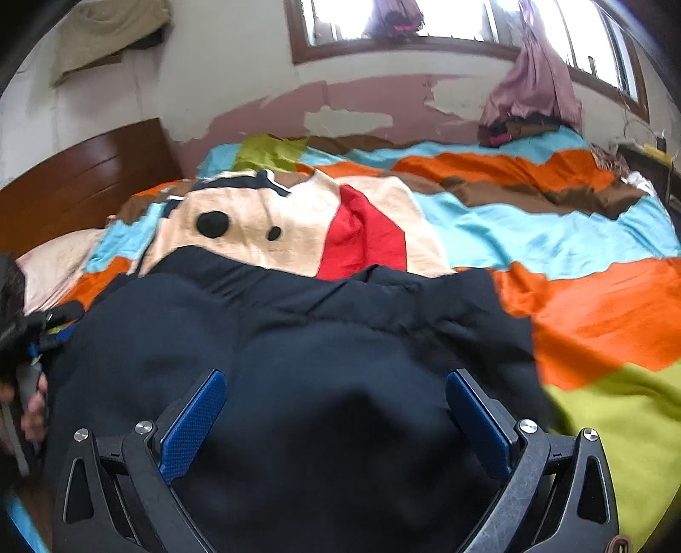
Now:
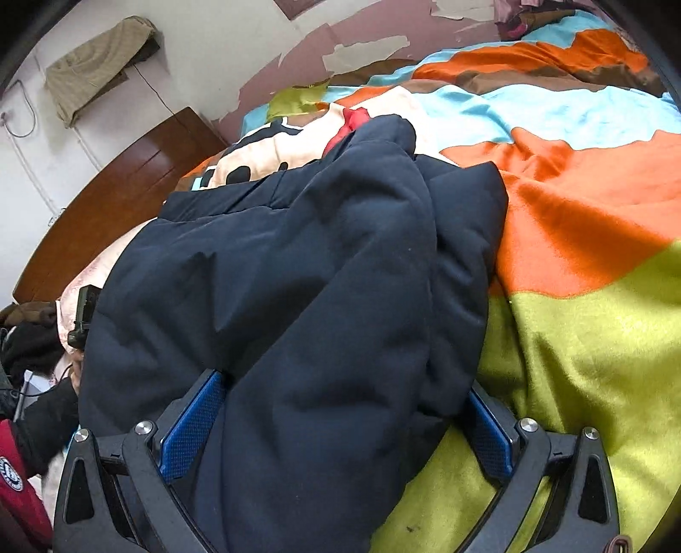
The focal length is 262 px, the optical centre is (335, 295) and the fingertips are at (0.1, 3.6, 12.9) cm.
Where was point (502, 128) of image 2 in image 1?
[501, 256]
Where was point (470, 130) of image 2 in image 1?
[473, 251]
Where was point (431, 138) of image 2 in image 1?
[442, 252]
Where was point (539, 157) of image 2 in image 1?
[534, 293]
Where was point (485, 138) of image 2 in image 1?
[488, 263]
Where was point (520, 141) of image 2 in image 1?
[518, 274]
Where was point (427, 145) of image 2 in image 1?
[440, 260]
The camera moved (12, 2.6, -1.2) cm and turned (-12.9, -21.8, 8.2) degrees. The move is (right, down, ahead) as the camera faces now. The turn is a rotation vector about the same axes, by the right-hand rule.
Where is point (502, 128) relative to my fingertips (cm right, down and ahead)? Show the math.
Same point in image 1: (501, 256)
Lens distortion: noticeable, but triangulation still works here
Without the rotation = (501, 256) rotated by (12.9, 21.8, -8.2) degrees = (710, 109)
Shift in x = 710 - 502 = 208 px
Pixels from centre = 710 - 335 = 375 px
Depth = (focal length * move right - pixels from centre * move ahead) / shift = (262 * 12 - 375 * (-1.2)) / 208 = (3144 - (-450)) / 208 = 3594 / 208 = 17.3 cm
Right of the camera: about 16.0 cm
Down from the camera: about -16.0 cm
From the fingertips = (right, down, depth) - fingertips = (16.0, -16.0, 17.3) - (0.1, 3.6, 12.9) = (15.9, -19.6, 4.4) cm
If I closed now, would that point be between the fingertips? no
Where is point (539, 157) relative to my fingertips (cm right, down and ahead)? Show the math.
Same point in image 1: (534, 293)
Lens distortion: too large to triangulate
Depth by eye: about 13.2 cm
Right of the camera: about 15.6 cm
Down from the camera: about -10.5 cm
From the fingertips = (right, down, depth) - fingertips = (15.6, -10.5, 13.2) - (0.1, 3.6, 12.9) = (15.5, -14.1, 0.3) cm
If I closed now, would that point be between the fingertips? no
